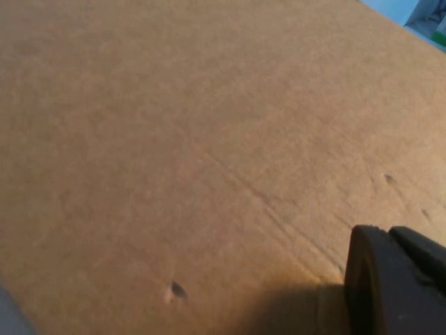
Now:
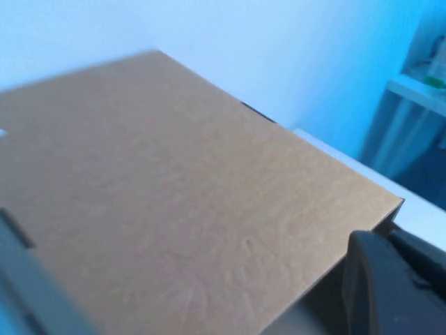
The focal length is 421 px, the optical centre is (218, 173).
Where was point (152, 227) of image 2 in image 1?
[193, 123]
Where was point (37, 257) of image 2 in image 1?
out of view
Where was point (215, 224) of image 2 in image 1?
[304, 131]
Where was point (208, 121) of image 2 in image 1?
out of view
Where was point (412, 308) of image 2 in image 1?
on the gripper
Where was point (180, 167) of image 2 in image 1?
[227, 34]
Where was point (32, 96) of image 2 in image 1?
out of view
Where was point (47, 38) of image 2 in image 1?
out of view
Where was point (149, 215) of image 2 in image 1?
[185, 101]
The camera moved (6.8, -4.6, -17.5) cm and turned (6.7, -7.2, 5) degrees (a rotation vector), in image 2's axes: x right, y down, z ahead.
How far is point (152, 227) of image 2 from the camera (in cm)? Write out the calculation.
Same point in image 1: (193, 123)
Lens distortion: small
Corrected for the turn = (193, 123) rotated by (-6.7, 7.2, -5) degrees = (244, 173)
Parallax in x = 244 - 152 = 92 px
Pixels from centre = 244 - 218 = 26 px
Depth = (focal length * move right - pixels from centre * move ahead) / parallax = (421 * 6.8 - 26 * (-17.5)) / 92 = (2862.8 - (-455)) / 92 = 3317.8 / 92 = 36.1 cm
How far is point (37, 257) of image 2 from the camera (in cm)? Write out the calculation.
Same point in image 1: out of view, so can't triangulate
Estimated depth ≈ 32.7 cm
